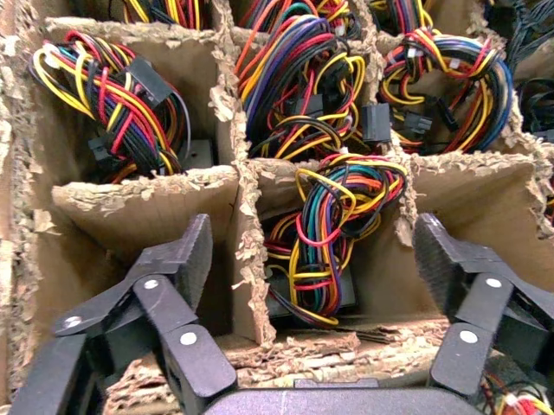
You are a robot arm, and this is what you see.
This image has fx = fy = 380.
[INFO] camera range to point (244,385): 14.2 cm
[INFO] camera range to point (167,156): 20.2 cm
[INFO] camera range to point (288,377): 14.5 cm
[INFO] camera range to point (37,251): 15.9 cm
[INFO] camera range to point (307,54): 17.2 cm
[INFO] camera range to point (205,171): 18.6 cm
